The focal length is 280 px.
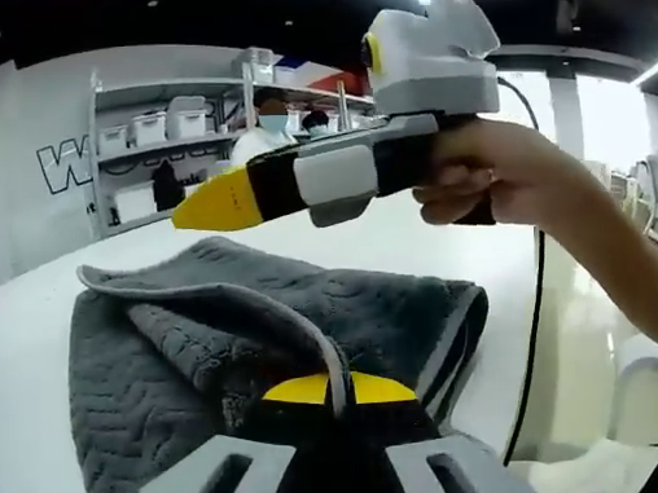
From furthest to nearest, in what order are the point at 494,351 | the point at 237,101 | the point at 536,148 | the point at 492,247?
the point at 237,101, the point at 492,247, the point at 494,351, the point at 536,148

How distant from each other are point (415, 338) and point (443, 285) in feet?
0.14

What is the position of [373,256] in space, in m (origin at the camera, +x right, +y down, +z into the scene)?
(0.053, 0.012, 0.322)

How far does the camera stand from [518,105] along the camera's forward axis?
12.323 feet

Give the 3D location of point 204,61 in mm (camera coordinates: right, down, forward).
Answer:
(-1468, -2162, 2428)

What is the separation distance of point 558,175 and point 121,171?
2.94 m

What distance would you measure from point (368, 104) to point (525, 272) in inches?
180.38

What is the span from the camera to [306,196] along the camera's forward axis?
0.11 meters

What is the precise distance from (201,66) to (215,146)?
103.6 cm

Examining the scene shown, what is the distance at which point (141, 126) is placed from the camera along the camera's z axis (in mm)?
1637

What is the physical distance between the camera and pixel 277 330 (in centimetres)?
12.7

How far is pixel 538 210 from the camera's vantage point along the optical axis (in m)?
0.12

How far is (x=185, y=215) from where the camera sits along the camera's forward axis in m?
0.11

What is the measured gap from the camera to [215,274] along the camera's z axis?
0.874 feet

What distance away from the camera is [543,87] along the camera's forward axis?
10.996 feet

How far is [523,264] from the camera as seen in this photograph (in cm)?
24.4

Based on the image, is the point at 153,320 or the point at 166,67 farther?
the point at 166,67

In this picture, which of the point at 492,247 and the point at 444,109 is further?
the point at 492,247

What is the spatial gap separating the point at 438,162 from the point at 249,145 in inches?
58.27

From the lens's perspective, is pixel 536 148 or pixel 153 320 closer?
pixel 536 148

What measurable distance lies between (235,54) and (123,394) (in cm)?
376.4

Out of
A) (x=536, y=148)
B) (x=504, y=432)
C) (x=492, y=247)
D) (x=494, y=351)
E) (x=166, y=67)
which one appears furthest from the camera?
(x=166, y=67)

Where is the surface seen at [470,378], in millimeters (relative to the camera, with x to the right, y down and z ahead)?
(78, 72, 124)
